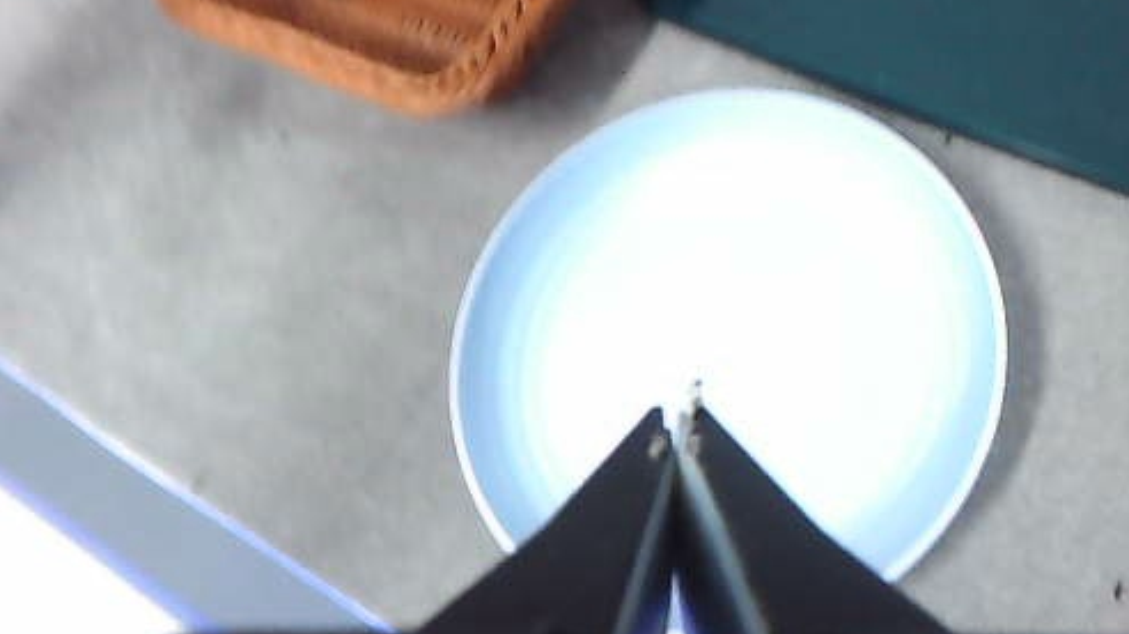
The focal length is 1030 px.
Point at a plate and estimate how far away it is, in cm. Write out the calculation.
Pixel: (758, 246)
Edges: (462, 305), (1007, 347)
Apparent size = sqrt((1007 - 462)^2 + (347 - 305)^2) = 547 px
True size: about 20.4 cm
Depth = focal length * true size / apparent size = 1030 * 20.4 / 547 = 38.4 cm
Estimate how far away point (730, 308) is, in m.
0.39
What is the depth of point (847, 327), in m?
0.37
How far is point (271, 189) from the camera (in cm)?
47.3
